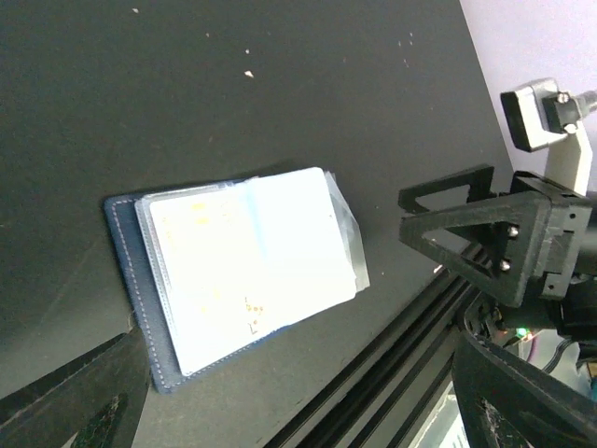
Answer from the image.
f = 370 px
The real-world distance between the spot at 354,51 and the spot at 374,166 is approximately 11.6 centimetres.
Between the spot at 374,166 and the spot at 23,177, the lens is nearest to the spot at 23,177.
Depth-wise, the spot at 423,55 exceeds the spot at 73,215 by 28.5 centimetres.
The spot at 354,51 appears at a camera distance of 35.6 centimetres.
